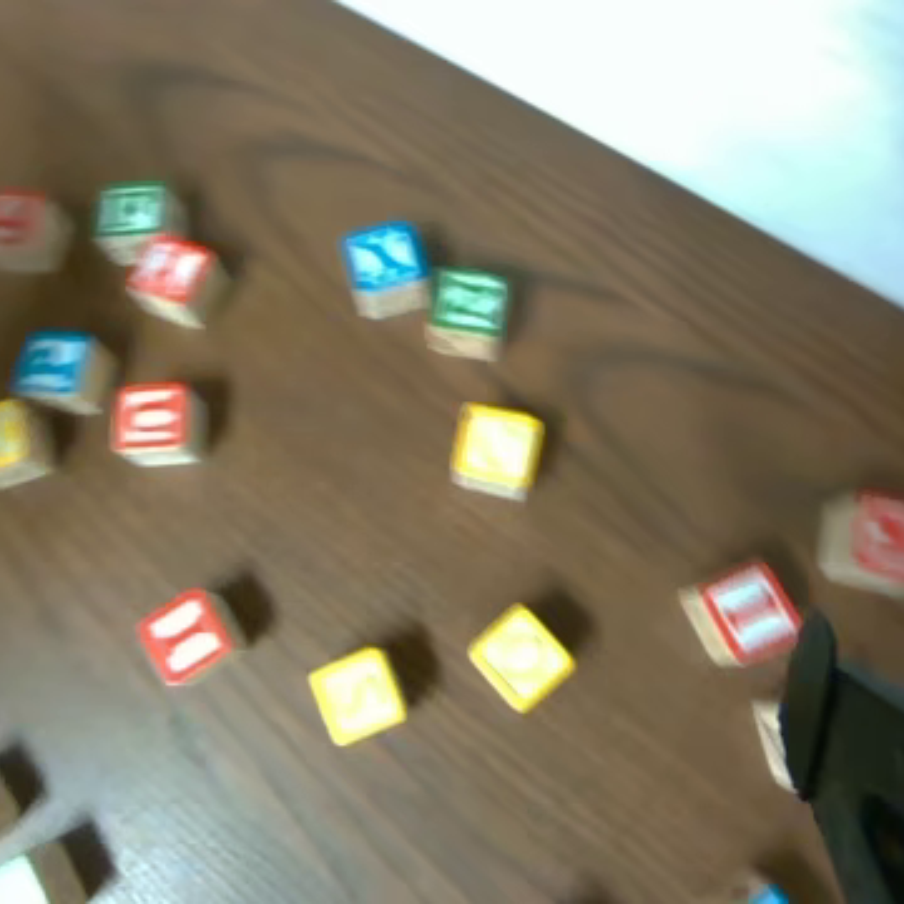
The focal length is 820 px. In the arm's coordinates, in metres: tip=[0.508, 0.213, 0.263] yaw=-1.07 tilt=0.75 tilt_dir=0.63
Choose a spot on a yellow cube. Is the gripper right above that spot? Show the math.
Yellow cube: at (521, 654)
Going straight down, the gripper lands at: (433, 722)
Error right in the image ≈ 0.036 m
Error up in the image ≈ 0.026 m
Image right, in the arm's axes = (cos(yaw), sin(yaw)) = (cos(-1.07), sin(-1.07)) = (0.480, -0.877)
Image up, in the arm's axes = (-sin(yaw), cos(yaw)) = (0.877, 0.480)
Move = error right × image right + error up × image up = 0.036 × (0.480, -0.877) + 0.026 × (0.877, 0.480) = (0.040, -0.019) m
New position = tip + move = (0.508, 0.213) + (0.040, -0.019) = (0.548, 0.194) m
Distance to move = √(0.040² + (-0.019)²) = 0.044 m
Lined up (within 0.02 m)? 0.044 ≥ 0.02, so no
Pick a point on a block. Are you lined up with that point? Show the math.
Block: at (498, 430)
Going straight down, the gripper lands at: (433, 722)
Error right in the image ≈ 0.031 m
Error up in the image ≈ 0.117 m
Image right, in the arm's axes = (cos(yaw), sin(yaw)) = (cos(-1.07), sin(-1.07)) = (0.480, -0.877)
Image up, in the arm's axes = (-sin(yaw), cos(yaw)) = (0.877, 0.480)
Move = error right × image right + error up × image up = 0.031 × (0.480, -0.877) + 0.117 × (0.877, 0.480) = (0.117, 0.029) m
New position = tip + move = (0.508, 0.213) + (0.117, 0.029) = (0.625, 0.242) m
Distance to move = √(0.117² + 0.029²) = 0.121 m
Lined up (within 0.02 m)? 0.121 ≥ 0.02, so no
